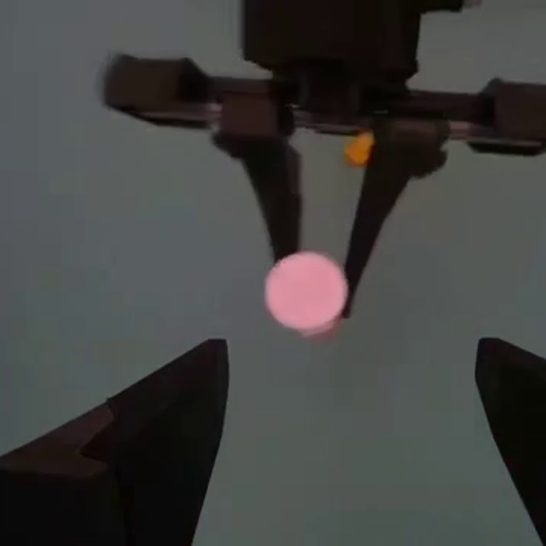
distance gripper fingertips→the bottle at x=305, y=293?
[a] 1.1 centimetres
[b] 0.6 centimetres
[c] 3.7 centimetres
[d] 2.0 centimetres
[c]
